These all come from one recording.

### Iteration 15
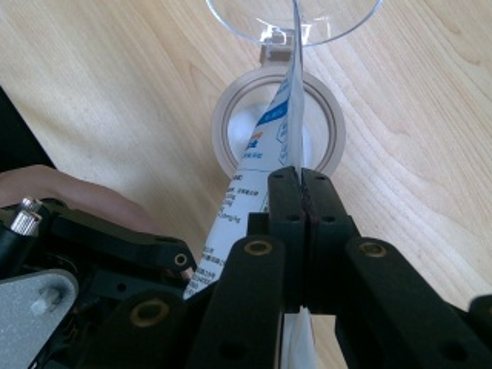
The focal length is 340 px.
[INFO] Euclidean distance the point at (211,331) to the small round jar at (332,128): 6.4 in
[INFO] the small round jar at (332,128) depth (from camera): 7.7 in
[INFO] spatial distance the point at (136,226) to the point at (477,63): 12.6 in

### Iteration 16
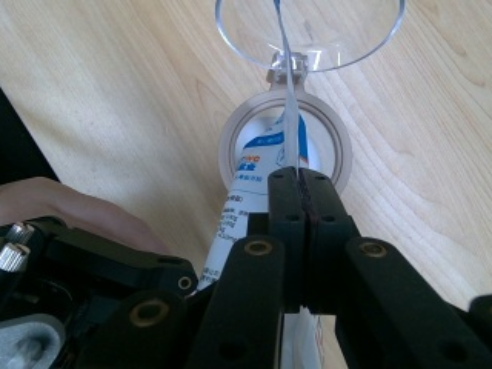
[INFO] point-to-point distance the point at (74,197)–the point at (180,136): 4.9 in
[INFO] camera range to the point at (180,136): 11.2 in

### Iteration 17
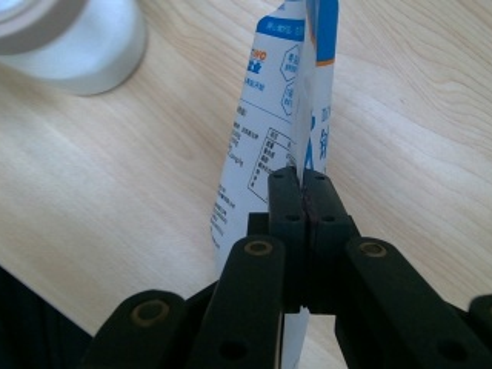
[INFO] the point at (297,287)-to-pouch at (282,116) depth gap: 2.2 in
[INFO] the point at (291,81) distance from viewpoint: 5.3 in
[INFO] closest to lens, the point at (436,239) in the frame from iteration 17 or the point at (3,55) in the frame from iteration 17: the point at (3,55) in the frame from iteration 17
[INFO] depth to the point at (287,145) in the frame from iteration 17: 5.5 in
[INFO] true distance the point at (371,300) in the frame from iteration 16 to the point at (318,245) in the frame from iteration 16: 0.9 in
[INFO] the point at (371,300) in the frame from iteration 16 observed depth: 2.4 in
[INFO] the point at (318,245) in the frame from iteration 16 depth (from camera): 3.2 in
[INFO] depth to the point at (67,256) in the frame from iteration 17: 9.0 in
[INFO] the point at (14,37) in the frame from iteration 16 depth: 11.3 in
